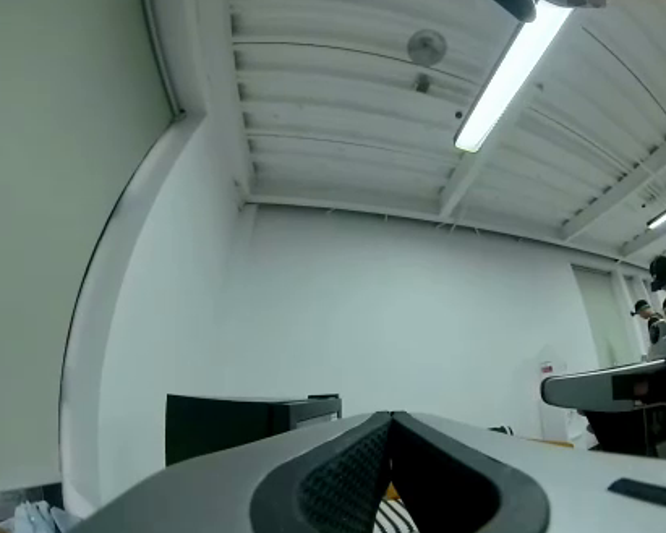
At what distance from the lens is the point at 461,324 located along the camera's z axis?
193.7cm

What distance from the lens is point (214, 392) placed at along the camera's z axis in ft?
5.365

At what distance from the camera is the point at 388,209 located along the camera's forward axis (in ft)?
7.709

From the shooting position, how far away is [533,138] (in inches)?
60.28

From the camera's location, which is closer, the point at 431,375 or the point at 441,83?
the point at 441,83

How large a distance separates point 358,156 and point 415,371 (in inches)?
75.11

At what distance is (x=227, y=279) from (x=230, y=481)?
7.141ft

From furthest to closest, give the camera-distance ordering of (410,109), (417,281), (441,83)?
(417,281) → (410,109) → (441,83)

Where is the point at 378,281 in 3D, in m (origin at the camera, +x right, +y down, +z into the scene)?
(0.397, 0.127, 2.123)

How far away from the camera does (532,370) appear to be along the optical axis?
1693 millimetres

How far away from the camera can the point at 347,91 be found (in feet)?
5.237

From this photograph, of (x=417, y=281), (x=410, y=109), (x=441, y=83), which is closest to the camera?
(x=441, y=83)

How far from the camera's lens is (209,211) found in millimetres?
1718

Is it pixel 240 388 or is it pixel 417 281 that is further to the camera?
pixel 417 281

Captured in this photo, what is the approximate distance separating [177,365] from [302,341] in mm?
889

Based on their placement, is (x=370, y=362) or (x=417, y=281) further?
(x=417, y=281)

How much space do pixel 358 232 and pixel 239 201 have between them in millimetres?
1172

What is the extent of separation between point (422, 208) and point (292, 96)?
1.548m

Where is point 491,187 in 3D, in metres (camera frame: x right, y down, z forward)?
(1.586, -0.865, 2.120)

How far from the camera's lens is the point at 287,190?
2.372 m

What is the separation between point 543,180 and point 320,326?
2635 mm

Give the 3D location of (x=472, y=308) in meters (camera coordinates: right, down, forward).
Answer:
(1.296, 0.387, 2.009)

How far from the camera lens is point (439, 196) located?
2.355 m
